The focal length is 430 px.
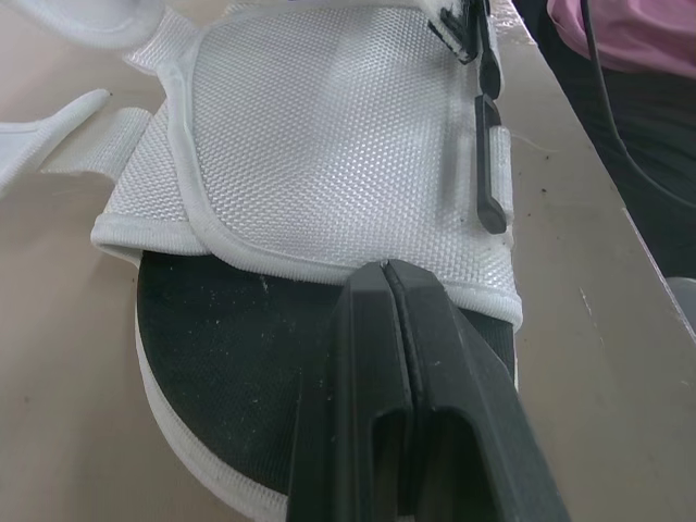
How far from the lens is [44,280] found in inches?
4.62

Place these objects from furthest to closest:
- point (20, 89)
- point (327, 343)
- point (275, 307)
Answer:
point (20, 89), point (275, 307), point (327, 343)

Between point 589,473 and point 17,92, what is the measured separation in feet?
0.727

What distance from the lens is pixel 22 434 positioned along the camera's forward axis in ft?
0.309

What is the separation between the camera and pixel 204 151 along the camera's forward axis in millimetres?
113

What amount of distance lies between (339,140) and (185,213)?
4.4cm

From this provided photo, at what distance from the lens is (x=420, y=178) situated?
11.0cm

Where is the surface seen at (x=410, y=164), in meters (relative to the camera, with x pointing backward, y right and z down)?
(-0.112, 0.016, -0.025)

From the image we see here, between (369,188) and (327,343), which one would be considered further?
(369,188)

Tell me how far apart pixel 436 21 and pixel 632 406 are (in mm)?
113

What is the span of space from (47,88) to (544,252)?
0.192m

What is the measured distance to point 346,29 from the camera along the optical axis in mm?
133

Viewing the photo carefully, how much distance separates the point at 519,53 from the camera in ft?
0.662

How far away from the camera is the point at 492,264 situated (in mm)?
102

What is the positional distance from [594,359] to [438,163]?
0.064 m

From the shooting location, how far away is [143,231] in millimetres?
105

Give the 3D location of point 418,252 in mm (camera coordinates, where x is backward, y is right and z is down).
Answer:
(-99, 16, -2)

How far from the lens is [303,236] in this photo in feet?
0.328

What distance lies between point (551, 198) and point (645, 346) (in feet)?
0.173

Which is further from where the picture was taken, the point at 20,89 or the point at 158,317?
the point at 20,89

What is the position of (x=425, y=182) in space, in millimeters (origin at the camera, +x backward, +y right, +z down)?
(-109, 19, -20)

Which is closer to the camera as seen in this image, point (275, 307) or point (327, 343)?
point (327, 343)

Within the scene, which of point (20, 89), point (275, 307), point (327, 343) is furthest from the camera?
point (20, 89)
